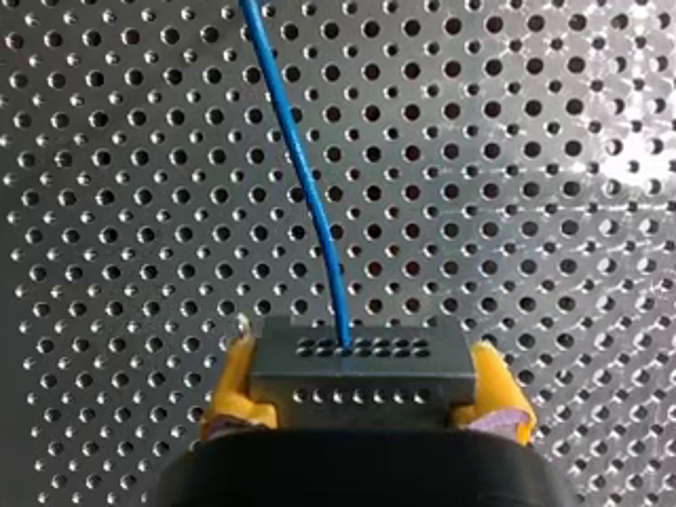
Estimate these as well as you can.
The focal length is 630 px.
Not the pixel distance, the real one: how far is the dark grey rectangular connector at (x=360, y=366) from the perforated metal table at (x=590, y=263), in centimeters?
About 24.7 centimeters apart.
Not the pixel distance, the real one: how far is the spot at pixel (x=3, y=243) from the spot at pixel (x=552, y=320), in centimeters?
About 29.5 centimeters apart.
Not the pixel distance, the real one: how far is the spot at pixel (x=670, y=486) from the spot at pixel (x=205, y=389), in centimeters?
About 26.0 centimeters apart.
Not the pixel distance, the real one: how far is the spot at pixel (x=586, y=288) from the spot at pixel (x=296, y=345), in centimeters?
About 25.1 centimeters apart.
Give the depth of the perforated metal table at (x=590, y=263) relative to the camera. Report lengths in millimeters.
Maybe 327 millimeters.
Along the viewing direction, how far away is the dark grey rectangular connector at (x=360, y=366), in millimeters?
Looks like 115 millimeters.
